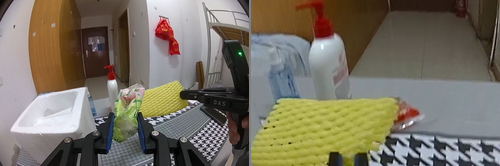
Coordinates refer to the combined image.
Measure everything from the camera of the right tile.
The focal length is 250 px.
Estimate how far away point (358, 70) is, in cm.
219.5
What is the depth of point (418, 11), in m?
3.571
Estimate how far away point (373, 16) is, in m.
2.766
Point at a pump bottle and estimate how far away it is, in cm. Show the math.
Location: (328, 62)
Endpoints: (308, 53), (344, 45)
Size in the image = sqrt((344 - 308)**2 + (53 - 45)**2) = 37 px
Physical size ~ 5.3 cm
Depth = focal length * physical size / size in the image = 250 * 5.3 / 37 = 35.8 cm
